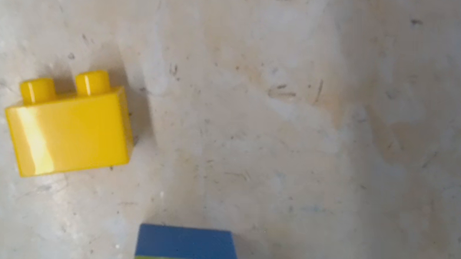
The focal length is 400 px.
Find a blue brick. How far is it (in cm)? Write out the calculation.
Pixel: (178, 243)
Opposite edges: (137, 239), (234, 246)
Apparent size = √((234 - 137)² + (246 - 239)²) = 97 px
True size ≈ 3.0 cm
Distance = focal length × true size / apparent size = 400 × 3.0 / 97 = 12.4 cm
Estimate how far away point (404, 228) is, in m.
0.13
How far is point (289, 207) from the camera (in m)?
0.13
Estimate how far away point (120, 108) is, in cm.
10.8
